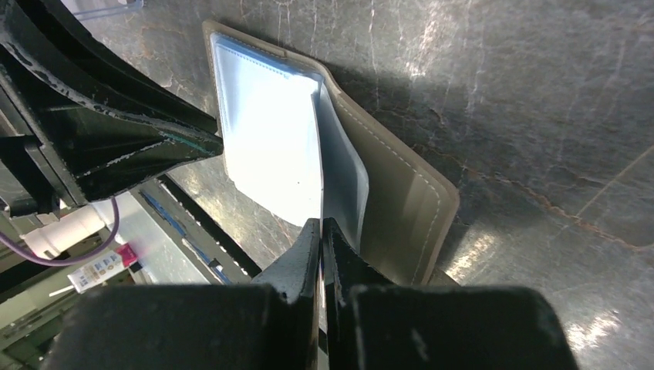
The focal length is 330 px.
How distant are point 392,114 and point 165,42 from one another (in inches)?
6.72

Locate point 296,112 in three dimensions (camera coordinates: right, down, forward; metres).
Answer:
(-0.012, -0.032, 0.143)

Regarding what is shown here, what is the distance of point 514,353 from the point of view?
30 mm

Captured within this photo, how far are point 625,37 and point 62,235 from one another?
111.3 cm

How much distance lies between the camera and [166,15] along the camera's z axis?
0.653 ft

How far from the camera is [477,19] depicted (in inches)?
3.62

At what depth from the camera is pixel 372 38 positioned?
0.116 meters

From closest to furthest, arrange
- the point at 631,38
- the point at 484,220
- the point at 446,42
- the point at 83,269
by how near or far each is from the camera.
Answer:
the point at 631,38 < the point at 446,42 < the point at 484,220 < the point at 83,269

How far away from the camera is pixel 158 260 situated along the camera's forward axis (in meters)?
0.606

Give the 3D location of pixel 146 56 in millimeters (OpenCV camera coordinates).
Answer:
(-132, -96, 245)

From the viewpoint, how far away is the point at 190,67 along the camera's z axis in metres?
0.209

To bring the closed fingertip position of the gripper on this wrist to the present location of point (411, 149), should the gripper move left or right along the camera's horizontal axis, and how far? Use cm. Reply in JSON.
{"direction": "right", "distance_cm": 3.4}

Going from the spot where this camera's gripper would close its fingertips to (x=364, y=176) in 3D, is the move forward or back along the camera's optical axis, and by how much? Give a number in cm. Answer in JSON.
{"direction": "back", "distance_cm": 2.4}

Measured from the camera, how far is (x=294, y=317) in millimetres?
45

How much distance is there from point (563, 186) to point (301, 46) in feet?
0.356

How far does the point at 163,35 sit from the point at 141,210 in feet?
1.168

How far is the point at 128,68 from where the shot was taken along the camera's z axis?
0.172m

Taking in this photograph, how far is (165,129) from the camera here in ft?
0.595

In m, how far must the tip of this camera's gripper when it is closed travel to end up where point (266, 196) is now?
0.054

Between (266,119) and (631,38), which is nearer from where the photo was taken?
(631,38)

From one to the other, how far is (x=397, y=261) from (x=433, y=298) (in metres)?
0.110

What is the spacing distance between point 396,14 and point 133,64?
0.246 metres

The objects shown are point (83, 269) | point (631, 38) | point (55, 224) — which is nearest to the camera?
point (631, 38)

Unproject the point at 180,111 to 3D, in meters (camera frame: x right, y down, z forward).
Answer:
(-0.085, -0.044, 0.193)

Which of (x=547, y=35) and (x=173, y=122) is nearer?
(x=547, y=35)

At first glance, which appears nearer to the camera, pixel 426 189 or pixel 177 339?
pixel 177 339

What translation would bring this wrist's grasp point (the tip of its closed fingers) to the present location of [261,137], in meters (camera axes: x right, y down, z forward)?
(-0.031, -0.042, 0.017)
